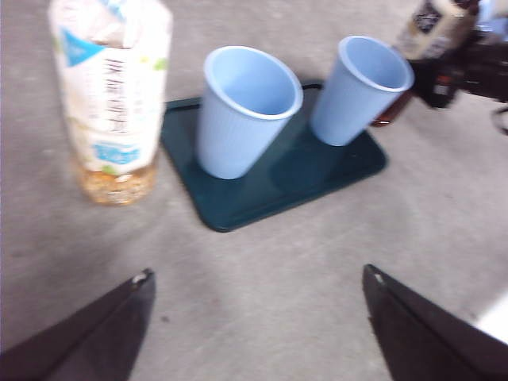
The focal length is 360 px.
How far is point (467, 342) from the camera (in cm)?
7.6
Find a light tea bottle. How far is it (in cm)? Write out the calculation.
Position in the image: (111, 96)
Opposite edges: (62, 102), (164, 102)
Size in the image = 164 - 62 = 102 px
True size ~ 6.5 cm
Depth = focal length * true size / size in the image = 360 * 6.5 / 102 = 22.9 cm
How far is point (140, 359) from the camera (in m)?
0.266
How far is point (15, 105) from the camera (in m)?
0.341
